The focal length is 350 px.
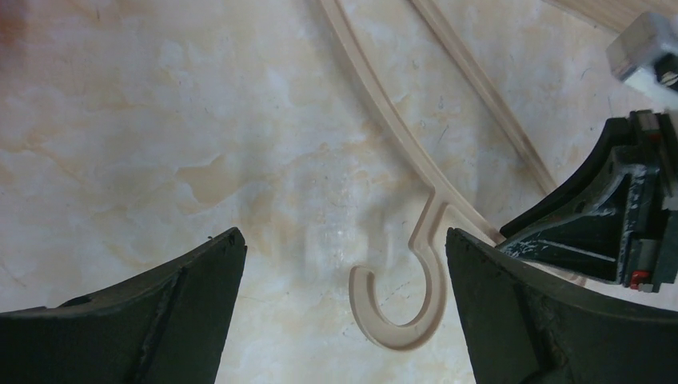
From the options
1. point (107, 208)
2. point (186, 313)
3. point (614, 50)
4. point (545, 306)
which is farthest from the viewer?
point (107, 208)

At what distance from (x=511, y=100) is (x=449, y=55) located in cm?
7.8

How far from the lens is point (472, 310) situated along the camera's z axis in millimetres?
117

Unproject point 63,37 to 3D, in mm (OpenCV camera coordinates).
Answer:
(-153, -84, 186)

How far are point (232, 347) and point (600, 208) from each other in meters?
0.251

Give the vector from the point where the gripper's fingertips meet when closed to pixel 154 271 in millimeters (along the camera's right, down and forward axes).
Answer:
(-53, 3, -54)

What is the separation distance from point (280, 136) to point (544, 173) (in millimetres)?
263

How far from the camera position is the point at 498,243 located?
0.920 feet

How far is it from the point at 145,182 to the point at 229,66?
0.089m

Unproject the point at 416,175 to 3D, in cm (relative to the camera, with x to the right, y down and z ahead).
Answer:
(5.9, -1.3, 28.1)

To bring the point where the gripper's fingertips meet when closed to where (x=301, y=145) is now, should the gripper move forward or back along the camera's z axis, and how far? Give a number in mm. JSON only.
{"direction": "forward", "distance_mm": 92}

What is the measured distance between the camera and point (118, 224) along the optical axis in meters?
0.202

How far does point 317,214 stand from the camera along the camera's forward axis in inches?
9.86

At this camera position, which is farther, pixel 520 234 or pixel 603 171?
pixel 520 234

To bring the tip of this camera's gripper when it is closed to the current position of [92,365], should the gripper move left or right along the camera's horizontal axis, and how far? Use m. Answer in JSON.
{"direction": "left", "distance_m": 0.045}

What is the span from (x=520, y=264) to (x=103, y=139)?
218mm

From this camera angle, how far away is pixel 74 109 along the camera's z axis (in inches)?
7.47

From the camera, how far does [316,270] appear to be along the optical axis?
0.831 ft

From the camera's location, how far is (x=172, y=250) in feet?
0.704

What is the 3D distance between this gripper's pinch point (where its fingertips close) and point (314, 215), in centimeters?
10.2

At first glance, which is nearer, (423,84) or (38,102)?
(38,102)

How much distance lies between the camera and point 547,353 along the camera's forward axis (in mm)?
74

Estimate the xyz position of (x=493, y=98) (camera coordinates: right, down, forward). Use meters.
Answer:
(0.133, -0.083, 0.307)

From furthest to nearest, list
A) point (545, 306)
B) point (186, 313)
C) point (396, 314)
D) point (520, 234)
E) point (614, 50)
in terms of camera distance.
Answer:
point (396, 314) → point (520, 234) → point (614, 50) → point (186, 313) → point (545, 306)

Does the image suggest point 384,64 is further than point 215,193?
Yes

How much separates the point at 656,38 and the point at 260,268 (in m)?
0.247

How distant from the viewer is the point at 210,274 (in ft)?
0.365
